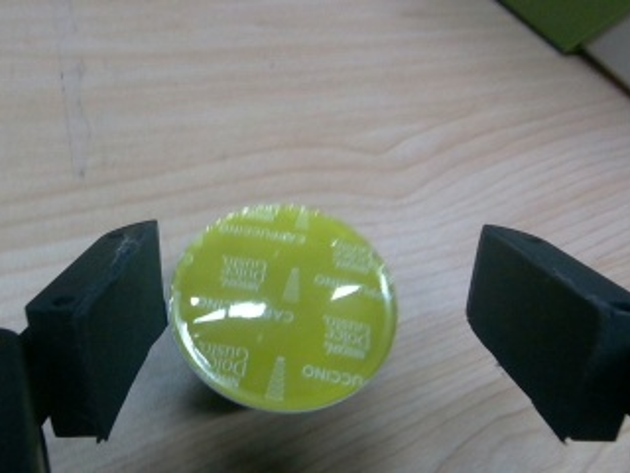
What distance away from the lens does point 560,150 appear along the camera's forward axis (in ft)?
0.680

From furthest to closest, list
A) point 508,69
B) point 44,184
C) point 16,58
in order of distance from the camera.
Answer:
point 508,69
point 16,58
point 44,184

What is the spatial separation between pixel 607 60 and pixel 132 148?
252 mm

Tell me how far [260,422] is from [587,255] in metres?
0.138

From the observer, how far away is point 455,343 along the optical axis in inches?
5.55

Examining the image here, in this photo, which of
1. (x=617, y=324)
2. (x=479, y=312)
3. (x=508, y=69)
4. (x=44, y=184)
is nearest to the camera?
(x=617, y=324)

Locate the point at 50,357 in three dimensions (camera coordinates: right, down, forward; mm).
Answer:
(-40, 18, 61)

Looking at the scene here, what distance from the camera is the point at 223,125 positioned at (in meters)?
0.182

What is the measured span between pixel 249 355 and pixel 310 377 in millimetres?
16

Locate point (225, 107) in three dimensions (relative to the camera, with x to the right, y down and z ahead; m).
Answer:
(-0.041, -0.058, 0.189)

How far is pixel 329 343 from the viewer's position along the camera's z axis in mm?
104

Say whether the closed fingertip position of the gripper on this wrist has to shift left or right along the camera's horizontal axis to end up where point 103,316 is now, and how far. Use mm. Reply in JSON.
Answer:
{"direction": "left", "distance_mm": 35}

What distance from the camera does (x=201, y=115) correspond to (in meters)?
0.184

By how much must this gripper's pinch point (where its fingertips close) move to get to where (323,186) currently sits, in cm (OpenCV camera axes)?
(0.4, -2.7, 5.7)

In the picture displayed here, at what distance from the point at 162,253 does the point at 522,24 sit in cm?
26.3

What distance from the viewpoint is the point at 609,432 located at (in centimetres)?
7.3

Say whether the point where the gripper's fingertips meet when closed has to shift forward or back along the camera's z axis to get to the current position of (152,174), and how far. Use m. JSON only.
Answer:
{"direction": "forward", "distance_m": 0.046}

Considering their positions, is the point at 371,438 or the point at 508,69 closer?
the point at 371,438

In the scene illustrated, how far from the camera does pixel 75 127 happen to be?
16.8 cm

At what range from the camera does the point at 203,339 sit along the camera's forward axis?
0.271 ft

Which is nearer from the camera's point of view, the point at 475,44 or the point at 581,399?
the point at 581,399

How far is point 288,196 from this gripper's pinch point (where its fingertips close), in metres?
0.057

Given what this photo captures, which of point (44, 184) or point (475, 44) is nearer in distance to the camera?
point (44, 184)

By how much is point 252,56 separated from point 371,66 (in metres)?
0.061

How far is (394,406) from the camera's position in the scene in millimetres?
126

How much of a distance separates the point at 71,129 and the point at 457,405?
174mm

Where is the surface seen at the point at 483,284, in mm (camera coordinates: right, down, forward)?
(37, 11, 99)
